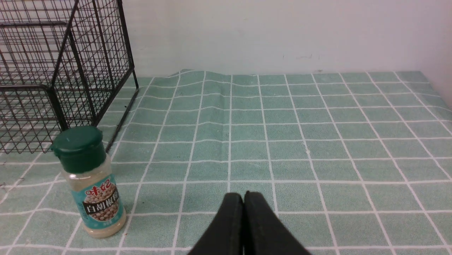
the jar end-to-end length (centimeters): 10.7
